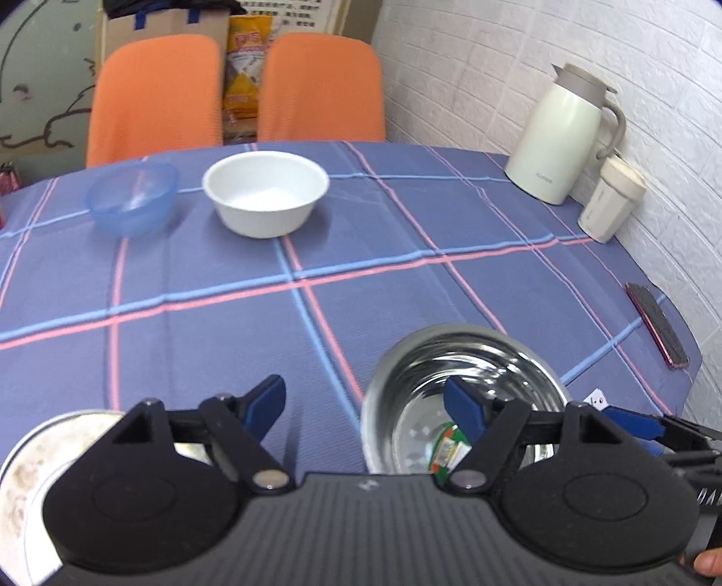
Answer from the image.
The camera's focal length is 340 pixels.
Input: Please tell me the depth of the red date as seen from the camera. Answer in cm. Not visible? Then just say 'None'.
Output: None
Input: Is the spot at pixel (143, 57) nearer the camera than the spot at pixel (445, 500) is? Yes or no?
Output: No
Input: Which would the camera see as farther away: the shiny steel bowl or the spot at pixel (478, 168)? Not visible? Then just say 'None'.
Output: spot at pixel (478, 168)
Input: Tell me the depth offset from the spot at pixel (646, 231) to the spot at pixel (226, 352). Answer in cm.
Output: -24.0
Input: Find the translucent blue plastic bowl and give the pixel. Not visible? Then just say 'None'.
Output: (132, 199)
